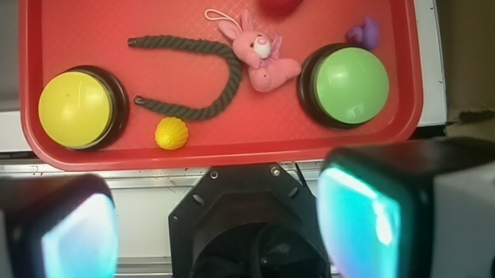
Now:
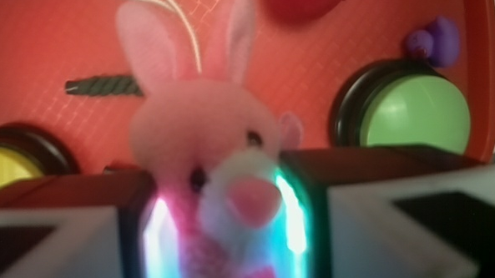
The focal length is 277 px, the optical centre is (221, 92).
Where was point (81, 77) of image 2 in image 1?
[139, 36]
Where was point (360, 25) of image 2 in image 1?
[317, 22]
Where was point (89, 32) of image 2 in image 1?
[150, 13]
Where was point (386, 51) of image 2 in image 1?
[335, 39]
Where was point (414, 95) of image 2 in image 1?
[346, 58]
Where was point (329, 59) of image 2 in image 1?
[297, 41]
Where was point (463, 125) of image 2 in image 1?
[383, 81]
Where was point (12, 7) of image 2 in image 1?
out of view
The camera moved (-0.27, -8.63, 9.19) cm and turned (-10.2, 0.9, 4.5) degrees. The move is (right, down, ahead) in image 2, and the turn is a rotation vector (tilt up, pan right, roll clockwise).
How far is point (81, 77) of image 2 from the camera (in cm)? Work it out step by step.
In image 1: (139, 36)
Lens distortion: small
With the camera's turn undone = (139, 36) rotated by (10.2, -0.9, -4.5) degrees = (123, -11)
Parallax in y = -11 - 77 = -88 px
Pixels from centre = -11 - 92 = -103 px
Depth = (focal length * move down - pixels from centre * move ahead) / parallax = (277 * (-8.63) - (-103) * 9.19) / (-88) = (-2390.51 - (-946.57)) / (-88) = -1443.94 / (-88) = 16.4 cm
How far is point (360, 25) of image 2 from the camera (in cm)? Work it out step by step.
In image 1: (317, 22)
Lens distortion: small
With the camera's turn undone = (317, 22) rotated by (10.2, -0.9, -4.5) degrees = (310, -41)
Parallax in y = -41 - 25 = -66 px
Pixels from centre = -41 - 92 = -133 px
Depth = (focal length * move down - pixels from centre * move ahead) / parallax = (277 * (-8.63) - (-133) * 9.19) / (-66) = (-2390.51 - (-1222.27)) / (-66) = -1168.24 / (-66) = 17.7 cm
